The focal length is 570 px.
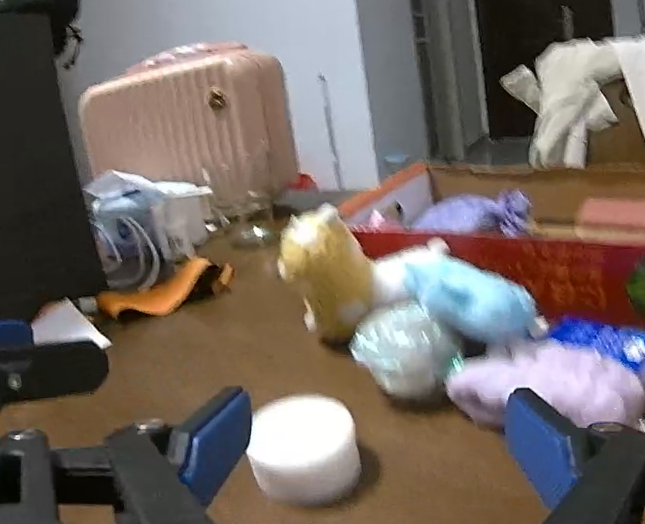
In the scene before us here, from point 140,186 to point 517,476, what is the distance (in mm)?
592

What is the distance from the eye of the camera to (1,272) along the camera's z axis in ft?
1.68

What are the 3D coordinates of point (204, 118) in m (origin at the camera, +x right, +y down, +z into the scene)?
(-0.163, -0.194, 0.757)

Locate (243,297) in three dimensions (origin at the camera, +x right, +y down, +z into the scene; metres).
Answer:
(-0.078, 0.035, 0.564)

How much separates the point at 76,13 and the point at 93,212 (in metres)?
0.28

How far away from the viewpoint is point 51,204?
55.1 cm

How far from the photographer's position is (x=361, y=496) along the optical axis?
284 millimetres

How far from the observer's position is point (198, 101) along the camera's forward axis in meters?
0.75

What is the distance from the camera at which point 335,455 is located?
0.28 meters

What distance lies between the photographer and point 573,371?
280 mm

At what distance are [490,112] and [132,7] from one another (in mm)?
3094

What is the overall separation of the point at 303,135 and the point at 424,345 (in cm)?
299.1

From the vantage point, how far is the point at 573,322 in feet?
1.17

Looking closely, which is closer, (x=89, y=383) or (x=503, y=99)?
(x=89, y=383)

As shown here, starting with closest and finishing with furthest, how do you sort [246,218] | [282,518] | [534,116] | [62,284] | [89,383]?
[89,383] → [282,518] → [62,284] → [246,218] → [534,116]

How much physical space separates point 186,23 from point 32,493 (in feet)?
11.96

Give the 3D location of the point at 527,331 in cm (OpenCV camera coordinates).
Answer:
(12.4, 4.3, 33.4)

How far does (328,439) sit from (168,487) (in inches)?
8.53

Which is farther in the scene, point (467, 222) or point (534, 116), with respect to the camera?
point (534, 116)

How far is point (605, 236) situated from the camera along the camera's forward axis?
0.50 m

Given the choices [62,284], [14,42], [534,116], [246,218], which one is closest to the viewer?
[14,42]

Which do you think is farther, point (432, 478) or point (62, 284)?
point (62, 284)

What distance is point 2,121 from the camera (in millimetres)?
494
